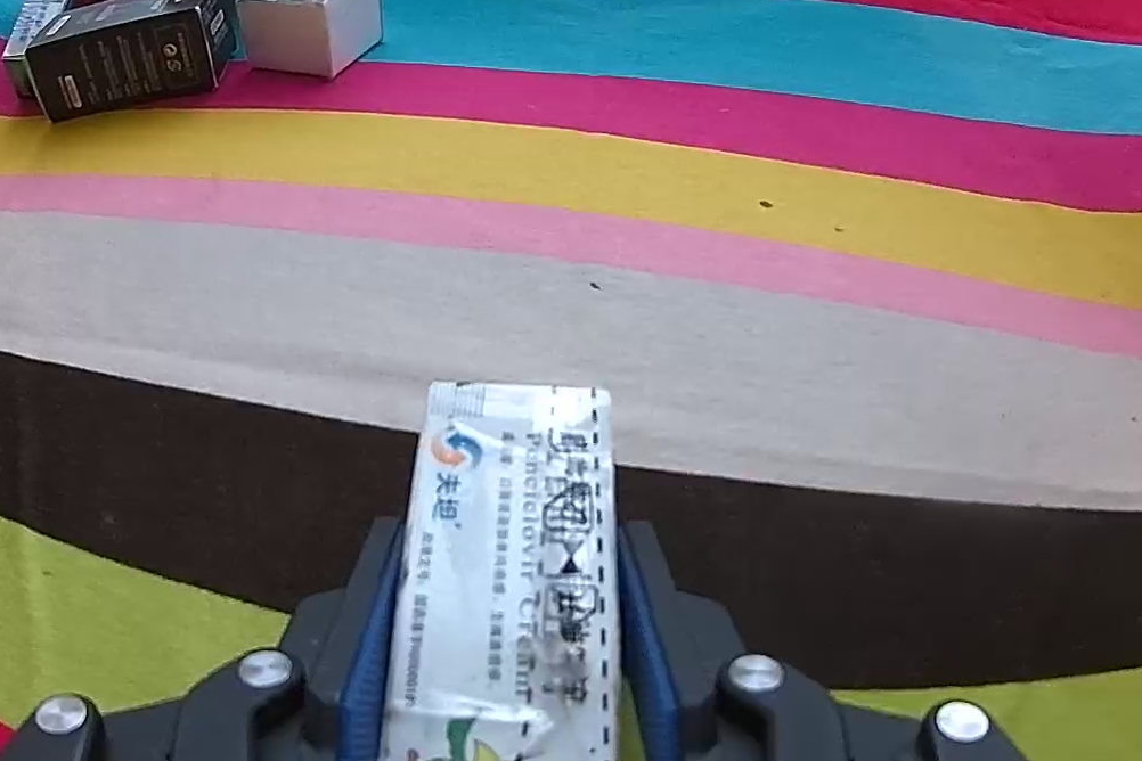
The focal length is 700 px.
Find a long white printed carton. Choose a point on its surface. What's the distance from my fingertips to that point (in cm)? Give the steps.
Where the fingertips would meet: pixel (511, 589), depth ≈ 12.9 cm
Long white printed carton: pixel (506, 595), depth ≈ 9.9 cm
Forward = object depth − fingertip depth = 9.9 − 12.9 = -3.0 cm
Right of the fingertips ≈ -0.1 cm
Down from the fingertips ≈ -0.8 cm
Straight-line distance = √(forward² + right² + down²) = √((-3.0)² + (-0.1)² + (-0.8)²) = 3.1 cm
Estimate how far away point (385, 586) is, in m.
0.099
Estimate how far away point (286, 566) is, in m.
0.141
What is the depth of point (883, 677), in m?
0.123
